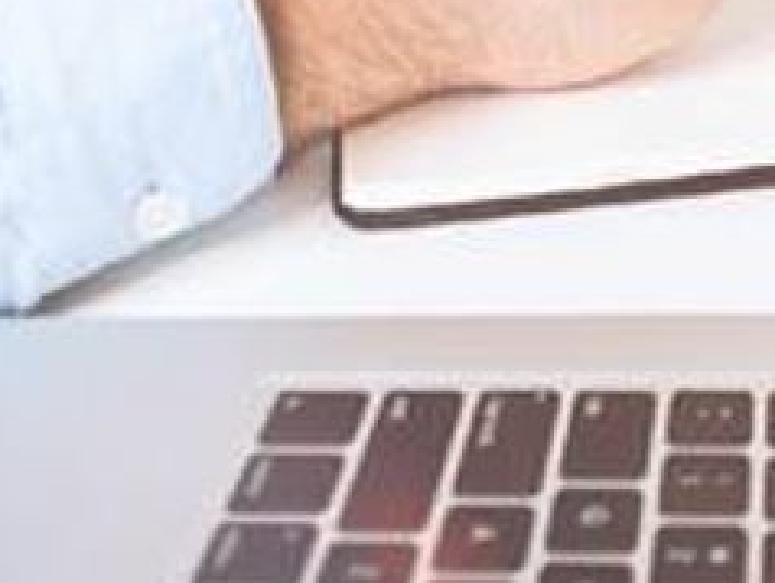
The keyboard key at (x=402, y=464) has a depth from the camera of 25.8 in.
